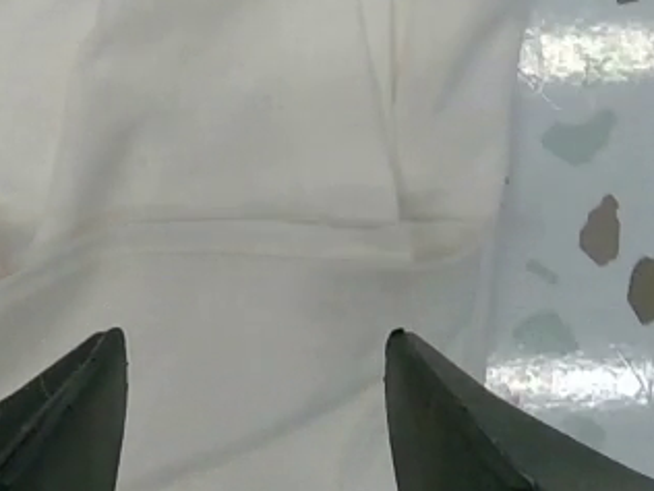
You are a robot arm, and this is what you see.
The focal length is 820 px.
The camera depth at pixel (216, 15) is 24.5 centimetres.
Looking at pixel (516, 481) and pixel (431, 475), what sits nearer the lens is pixel (516, 481).
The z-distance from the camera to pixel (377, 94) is 24.7 centimetres.
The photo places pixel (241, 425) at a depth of 26.5 centimetres.
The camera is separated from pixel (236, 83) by 24.8 centimetres.
